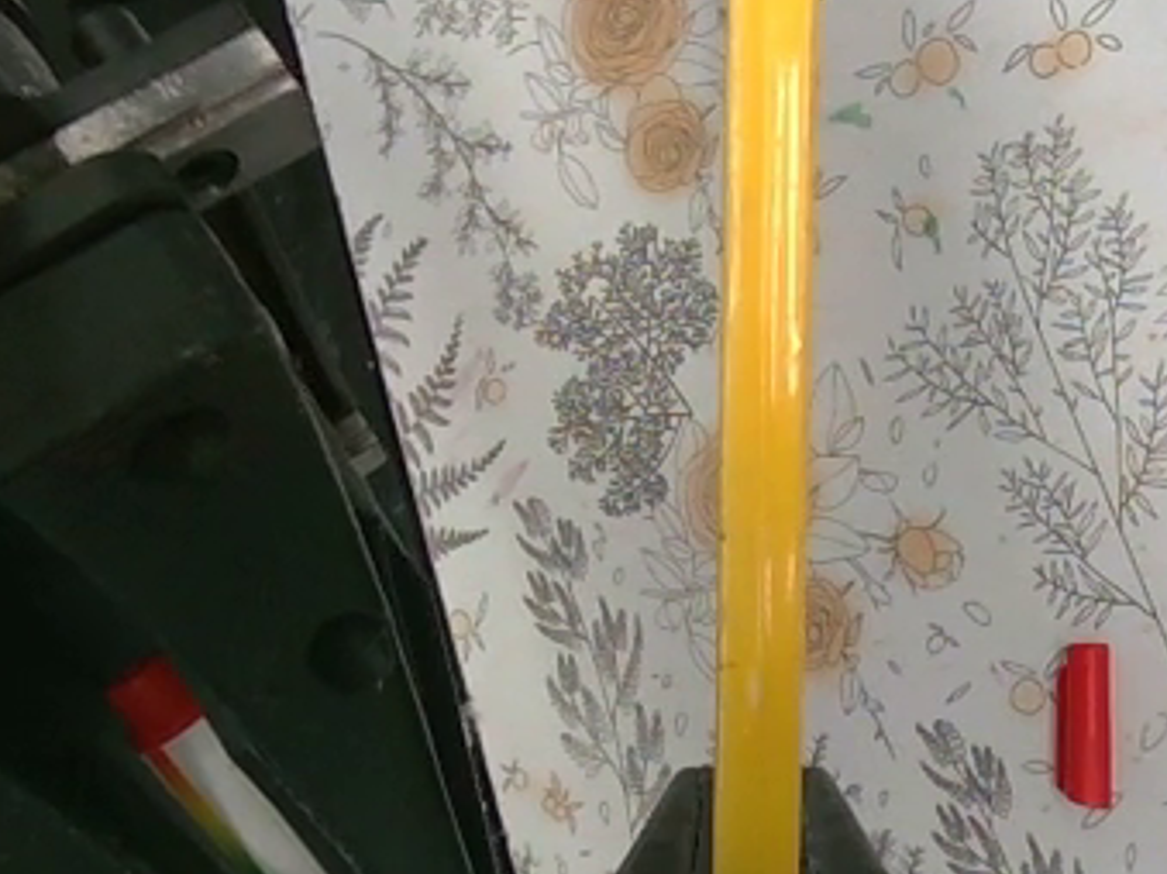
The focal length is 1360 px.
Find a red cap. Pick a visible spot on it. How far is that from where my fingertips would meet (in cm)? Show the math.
Where the fingertips would meet: at (759, 798), depth ≈ 14.9 cm
Red cap: at (1089, 669), depth ≈ 34.4 cm
Forward = object depth − fingertip depth = 34.4 − 14.9 = 19.5 cm
Right of the fingertips ≈ 8.2 cm
Down from the fingertips ≈ -0.8 cm
Distance = √(forward² + right² + down²) = √(19.5² + 8.2² + (-0.8)²) = 21.2 cm
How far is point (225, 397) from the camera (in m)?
0.103
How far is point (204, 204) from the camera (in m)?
0.119
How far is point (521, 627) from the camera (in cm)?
41.4
